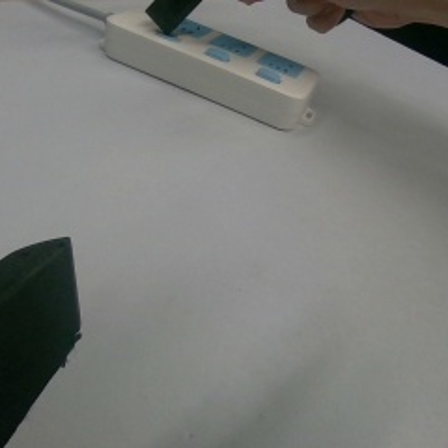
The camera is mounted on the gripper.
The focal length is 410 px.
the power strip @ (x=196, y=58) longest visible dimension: 6.5 inches
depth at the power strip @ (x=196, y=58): 11.7 inches
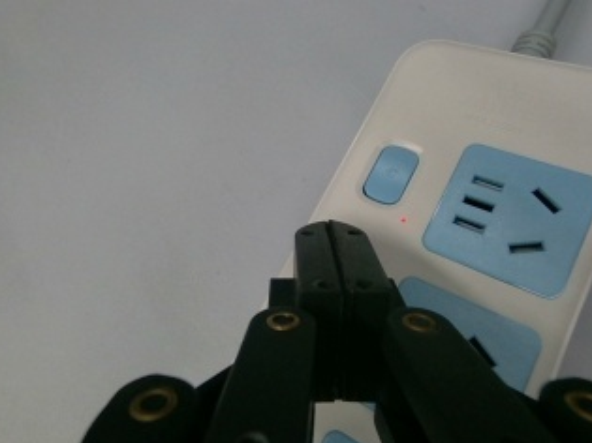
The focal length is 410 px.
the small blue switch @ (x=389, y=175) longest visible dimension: 0.7 inches
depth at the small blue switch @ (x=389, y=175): 4.6 inches
